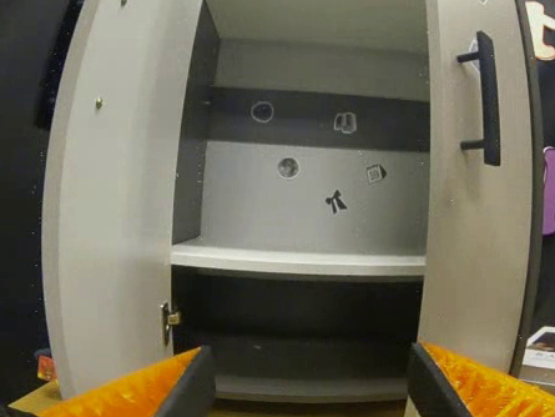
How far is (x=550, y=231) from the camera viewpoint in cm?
100.0

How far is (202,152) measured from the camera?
694 mm

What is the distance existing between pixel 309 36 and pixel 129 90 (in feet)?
1.634

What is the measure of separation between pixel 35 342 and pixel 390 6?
3.863 ft

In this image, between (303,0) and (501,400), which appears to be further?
(303,0)

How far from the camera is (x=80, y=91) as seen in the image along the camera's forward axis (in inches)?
8.35

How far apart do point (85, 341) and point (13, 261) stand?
0.783m

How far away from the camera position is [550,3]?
0.925 metres

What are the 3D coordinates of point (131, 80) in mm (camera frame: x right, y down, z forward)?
(-118, -111, 289)

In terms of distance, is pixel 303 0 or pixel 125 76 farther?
pixel 303 0

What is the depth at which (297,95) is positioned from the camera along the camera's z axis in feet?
2.351

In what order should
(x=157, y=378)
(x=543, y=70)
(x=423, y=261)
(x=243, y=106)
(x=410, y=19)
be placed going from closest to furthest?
(x=157, y=378) < (x=423, y=261) < (x=410, y=19) < (x=243, y=106) < (x=543, y=70)

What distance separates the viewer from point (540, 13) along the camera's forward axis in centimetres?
93.5

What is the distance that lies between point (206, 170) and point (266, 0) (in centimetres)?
35.4

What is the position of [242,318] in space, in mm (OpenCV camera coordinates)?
(-70, 238, 742)

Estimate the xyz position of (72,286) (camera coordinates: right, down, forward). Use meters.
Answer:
(-0.127, 0.056, 0.222)

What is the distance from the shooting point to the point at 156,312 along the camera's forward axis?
40.1cm

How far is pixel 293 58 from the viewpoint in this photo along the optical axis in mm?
712

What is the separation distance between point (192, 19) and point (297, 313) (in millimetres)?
588

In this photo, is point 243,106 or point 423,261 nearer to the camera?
point 423,261

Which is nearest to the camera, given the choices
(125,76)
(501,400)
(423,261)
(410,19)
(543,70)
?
(501,400)

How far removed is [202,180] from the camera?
2.353 feet

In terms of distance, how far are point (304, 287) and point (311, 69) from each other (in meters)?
0.461
